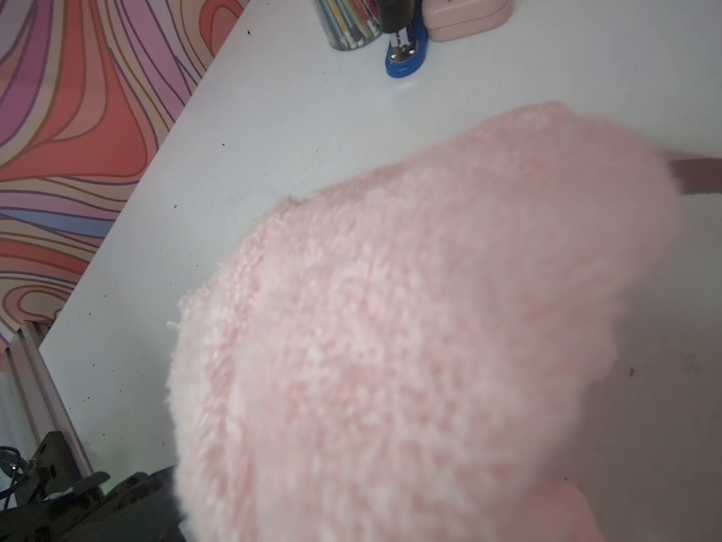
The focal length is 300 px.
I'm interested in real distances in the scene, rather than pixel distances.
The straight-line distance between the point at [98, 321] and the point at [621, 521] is 49 centimeters.
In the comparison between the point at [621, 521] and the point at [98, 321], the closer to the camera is the point at [621, 521].
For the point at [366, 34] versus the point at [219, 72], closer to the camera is the point at [366, 34].
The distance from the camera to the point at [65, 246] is 42 centimeters.
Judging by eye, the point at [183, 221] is 35 centimeters from the camera.
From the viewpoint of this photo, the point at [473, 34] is 27 centimeters away.
